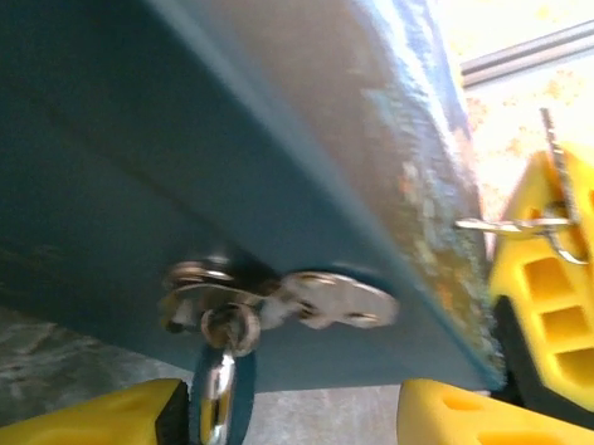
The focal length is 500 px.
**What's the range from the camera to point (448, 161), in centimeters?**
10.8 cm.

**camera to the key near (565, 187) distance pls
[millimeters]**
115 mm.

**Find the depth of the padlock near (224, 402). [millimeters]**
83 mm.

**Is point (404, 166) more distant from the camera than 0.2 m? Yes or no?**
No.

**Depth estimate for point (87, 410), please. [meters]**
0.076 m.

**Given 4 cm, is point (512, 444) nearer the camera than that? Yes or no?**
No.

